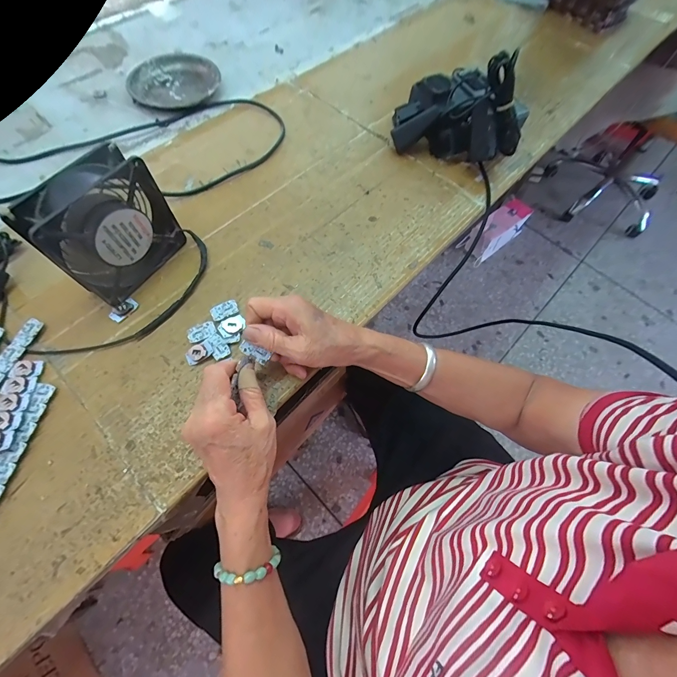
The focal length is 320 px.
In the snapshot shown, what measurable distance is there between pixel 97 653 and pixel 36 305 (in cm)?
99.0

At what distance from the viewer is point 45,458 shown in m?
0.30

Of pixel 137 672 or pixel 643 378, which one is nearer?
pixel 137 672

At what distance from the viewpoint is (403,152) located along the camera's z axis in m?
0.49

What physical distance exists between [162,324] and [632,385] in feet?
5.04

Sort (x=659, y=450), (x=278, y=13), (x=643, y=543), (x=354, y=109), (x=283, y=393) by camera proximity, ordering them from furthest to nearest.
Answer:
(x=278, y=13) → (x=354, y=109) → (x=283, y=393) → (x=659, y=450) → (x=643, y=543)

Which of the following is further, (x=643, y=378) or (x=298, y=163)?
(x=643, y=378)

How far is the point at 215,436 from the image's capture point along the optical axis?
250mm

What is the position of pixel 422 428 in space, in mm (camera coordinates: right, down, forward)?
(146, 157, 553)

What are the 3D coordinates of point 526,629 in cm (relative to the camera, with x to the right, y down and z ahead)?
(10.7, 16.6, 18.2)

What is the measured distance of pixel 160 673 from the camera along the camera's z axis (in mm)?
814

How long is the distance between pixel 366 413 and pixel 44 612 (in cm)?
43.3

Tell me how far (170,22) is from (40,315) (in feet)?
2.10

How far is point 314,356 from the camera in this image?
0.959 feet

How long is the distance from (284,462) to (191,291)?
2.537 ft

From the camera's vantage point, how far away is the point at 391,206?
444 millimetres

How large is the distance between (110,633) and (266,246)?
1.11 m

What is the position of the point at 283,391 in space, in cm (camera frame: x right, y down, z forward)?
(-5.7, 5.6, 33.3)

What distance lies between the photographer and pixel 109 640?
0.83 metres

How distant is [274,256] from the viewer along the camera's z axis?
0.40 meters

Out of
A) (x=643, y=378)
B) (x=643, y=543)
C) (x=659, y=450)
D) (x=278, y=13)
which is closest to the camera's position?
(x=643, y=543)

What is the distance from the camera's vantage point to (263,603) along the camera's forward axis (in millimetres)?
249

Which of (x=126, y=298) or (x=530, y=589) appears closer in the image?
(x=530, y=589)
